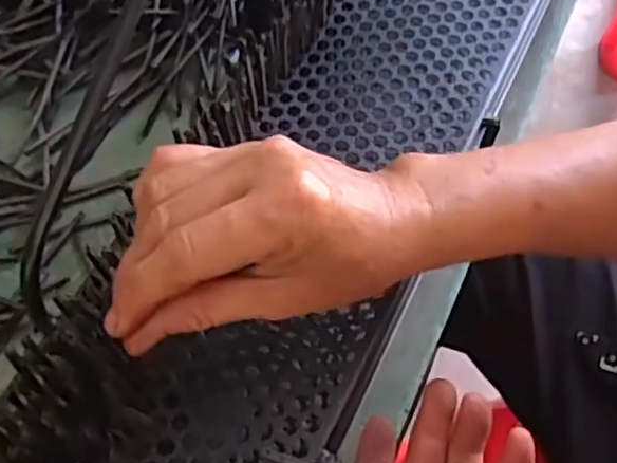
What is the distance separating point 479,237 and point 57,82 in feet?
1.117

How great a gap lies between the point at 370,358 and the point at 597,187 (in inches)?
4.95

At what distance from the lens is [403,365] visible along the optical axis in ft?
1.344

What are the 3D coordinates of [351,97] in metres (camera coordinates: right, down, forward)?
(0.025, -0.076, 0.410)

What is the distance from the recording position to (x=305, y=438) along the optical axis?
0.314 meters

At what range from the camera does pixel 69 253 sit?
45.4 centimetres

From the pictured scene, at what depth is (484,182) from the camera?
304 millimetres

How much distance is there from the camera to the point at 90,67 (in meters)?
0.524

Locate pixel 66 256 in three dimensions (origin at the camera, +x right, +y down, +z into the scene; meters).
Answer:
(-0.148, 0.015, 0.452)

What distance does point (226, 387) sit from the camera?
1.075 ft

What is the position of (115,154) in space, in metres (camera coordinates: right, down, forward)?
(-0.128, -0.051, 0.488)

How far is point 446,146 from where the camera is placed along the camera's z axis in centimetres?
39.2

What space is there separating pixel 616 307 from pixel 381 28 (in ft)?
0.802

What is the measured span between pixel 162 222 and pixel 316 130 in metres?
0.157

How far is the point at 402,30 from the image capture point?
43.6cm

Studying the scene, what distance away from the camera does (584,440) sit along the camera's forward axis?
0.444 metres
